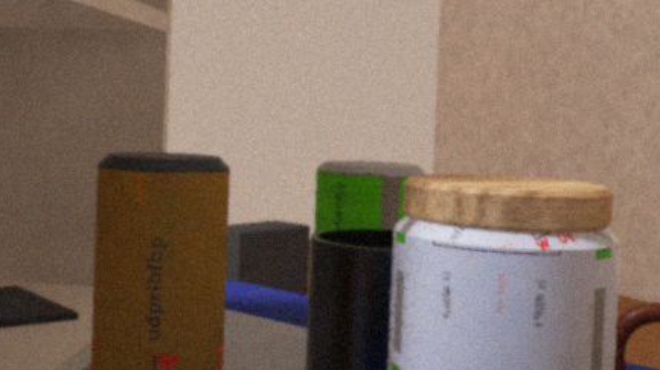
[INFO] distance from the can near 157,326 to point 636,315: 9.4 inches
[INFO] which farther the can near 157,326 vs point 67,282: point 67,282
[INFO] distance camera to the jar near 503,294: 13.7 inches
